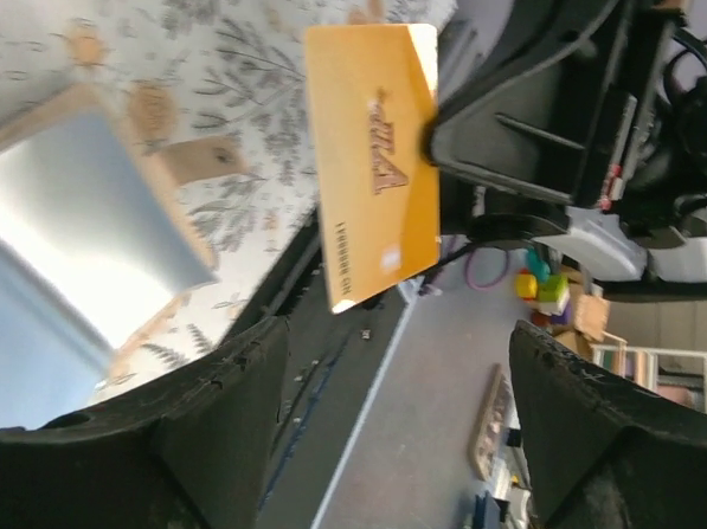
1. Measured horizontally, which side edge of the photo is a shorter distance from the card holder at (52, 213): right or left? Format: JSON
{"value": "left"}
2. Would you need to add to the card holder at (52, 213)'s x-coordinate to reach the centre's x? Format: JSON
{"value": "yes"}
